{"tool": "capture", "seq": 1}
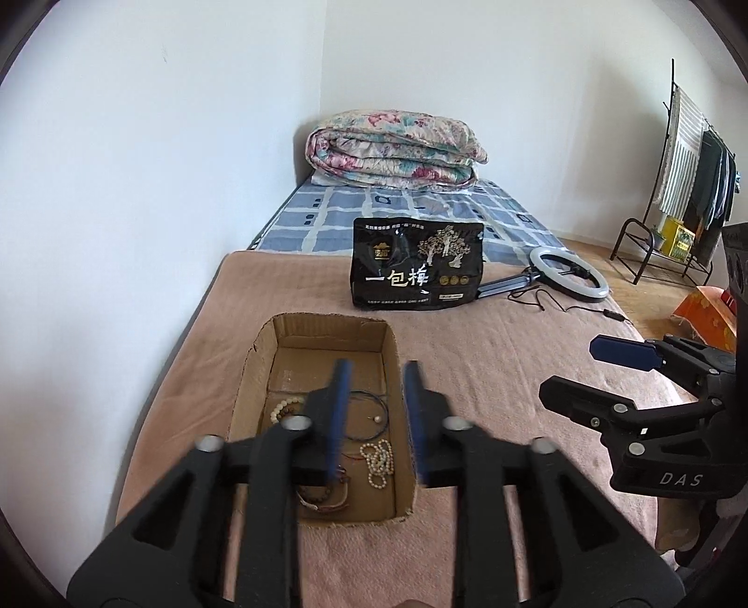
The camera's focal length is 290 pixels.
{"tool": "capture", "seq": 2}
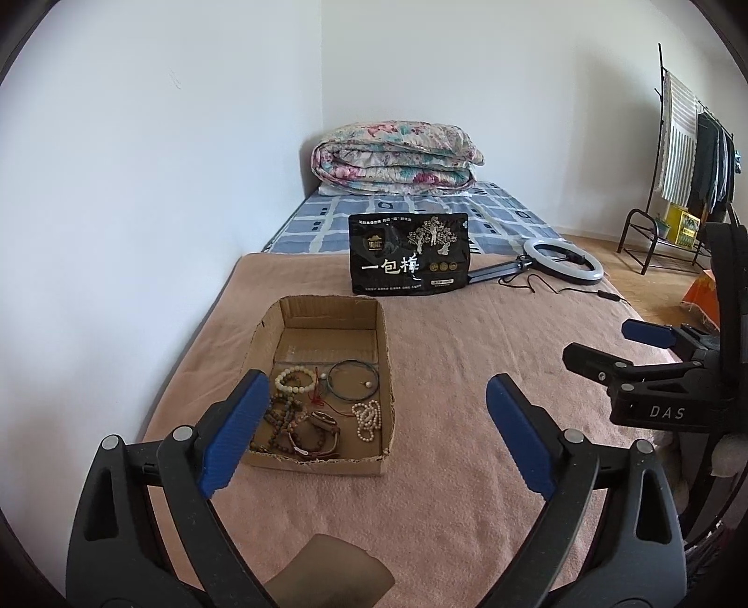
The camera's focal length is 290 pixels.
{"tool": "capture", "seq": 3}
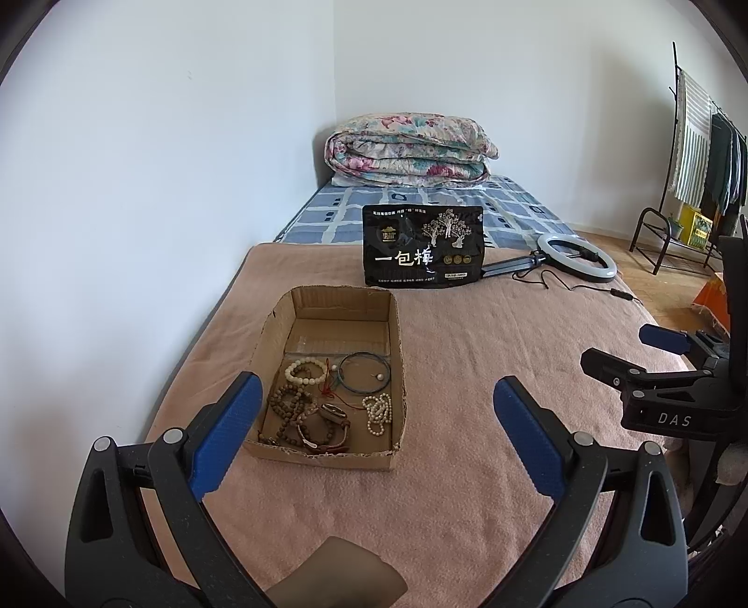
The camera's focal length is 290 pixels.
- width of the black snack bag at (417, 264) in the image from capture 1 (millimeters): 156
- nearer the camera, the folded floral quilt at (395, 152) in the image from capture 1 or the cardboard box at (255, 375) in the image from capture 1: cardboard box
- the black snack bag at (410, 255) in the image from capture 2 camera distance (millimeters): 541
